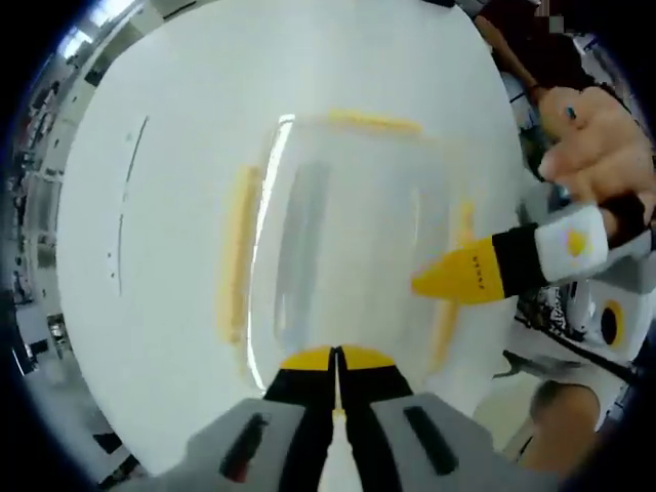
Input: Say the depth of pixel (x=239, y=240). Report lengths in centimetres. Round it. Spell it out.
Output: twenty-one centimetres
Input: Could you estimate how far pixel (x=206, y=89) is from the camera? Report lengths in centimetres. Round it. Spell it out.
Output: twenty-one centimetres
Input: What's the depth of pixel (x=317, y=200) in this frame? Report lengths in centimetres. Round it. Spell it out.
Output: twenty-one centimetres
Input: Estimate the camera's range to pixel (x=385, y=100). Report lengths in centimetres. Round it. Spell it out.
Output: twenty-one centimetres
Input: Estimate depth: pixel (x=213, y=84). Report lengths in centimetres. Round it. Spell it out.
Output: twenty-one centimetres
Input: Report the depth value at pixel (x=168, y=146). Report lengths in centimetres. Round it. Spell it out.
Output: twenty-two centimetres
